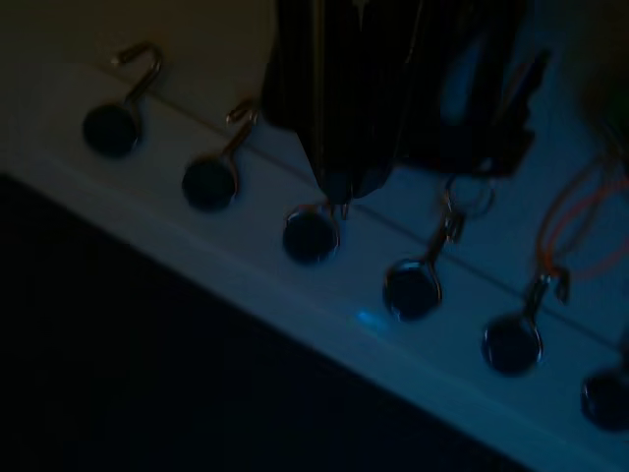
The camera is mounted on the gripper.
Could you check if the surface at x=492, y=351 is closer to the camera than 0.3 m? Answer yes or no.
Yes.

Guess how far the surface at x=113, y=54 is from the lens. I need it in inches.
5.4 in.

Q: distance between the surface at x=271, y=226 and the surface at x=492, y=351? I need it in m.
0.094 m.

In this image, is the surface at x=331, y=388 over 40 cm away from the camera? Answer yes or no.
No.

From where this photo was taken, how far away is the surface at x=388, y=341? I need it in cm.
14.8 cm.

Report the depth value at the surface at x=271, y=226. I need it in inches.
5.7 in.

